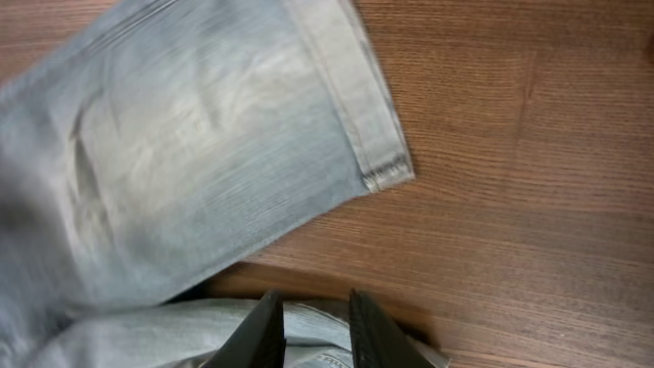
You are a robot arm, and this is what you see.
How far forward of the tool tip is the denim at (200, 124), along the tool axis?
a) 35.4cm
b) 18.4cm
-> b
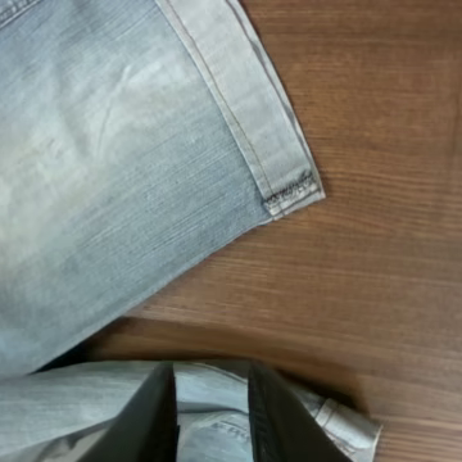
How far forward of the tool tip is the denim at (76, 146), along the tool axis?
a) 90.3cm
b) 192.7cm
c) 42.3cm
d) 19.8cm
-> d
